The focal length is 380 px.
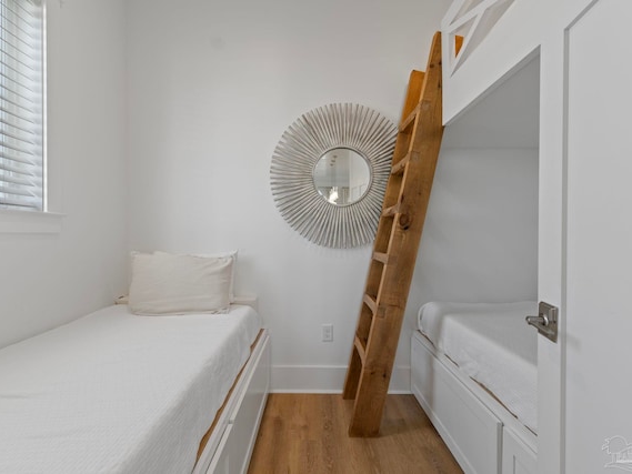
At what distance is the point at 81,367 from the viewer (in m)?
1.21

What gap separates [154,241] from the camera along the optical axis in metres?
2.51

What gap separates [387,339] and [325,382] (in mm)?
779

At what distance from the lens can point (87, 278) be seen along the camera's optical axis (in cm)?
206

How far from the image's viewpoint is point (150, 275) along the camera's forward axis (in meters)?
2.09

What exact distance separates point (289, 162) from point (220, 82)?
70cm

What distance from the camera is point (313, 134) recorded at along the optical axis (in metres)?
2.45

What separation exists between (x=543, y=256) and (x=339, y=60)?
78.1 inches

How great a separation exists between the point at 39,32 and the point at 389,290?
6.73 feet

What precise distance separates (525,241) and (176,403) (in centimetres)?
237

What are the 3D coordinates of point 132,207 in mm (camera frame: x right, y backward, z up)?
(-1232, -2511, 201)

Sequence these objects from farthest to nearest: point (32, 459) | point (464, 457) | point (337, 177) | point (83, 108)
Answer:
1. point (337, 177)
2. point (83, 108)
3. point (464, 457)
4. point (32, 459)

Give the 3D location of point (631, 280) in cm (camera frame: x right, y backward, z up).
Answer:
(57, -70, -8)

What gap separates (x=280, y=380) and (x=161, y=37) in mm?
2404

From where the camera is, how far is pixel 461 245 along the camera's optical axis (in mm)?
2508

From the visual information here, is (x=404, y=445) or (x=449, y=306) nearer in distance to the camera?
(x=404, y=445)

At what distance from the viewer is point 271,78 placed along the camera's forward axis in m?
2.48

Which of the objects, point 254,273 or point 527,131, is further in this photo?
point 254,273

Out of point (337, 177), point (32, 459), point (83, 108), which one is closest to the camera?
point (32, 459)

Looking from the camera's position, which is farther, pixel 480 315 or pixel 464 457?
pixel 480 315

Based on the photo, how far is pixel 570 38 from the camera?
88cm

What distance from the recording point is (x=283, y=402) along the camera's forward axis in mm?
2336

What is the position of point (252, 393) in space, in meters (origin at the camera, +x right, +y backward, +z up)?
(-0.30, -1.78, -0.74)
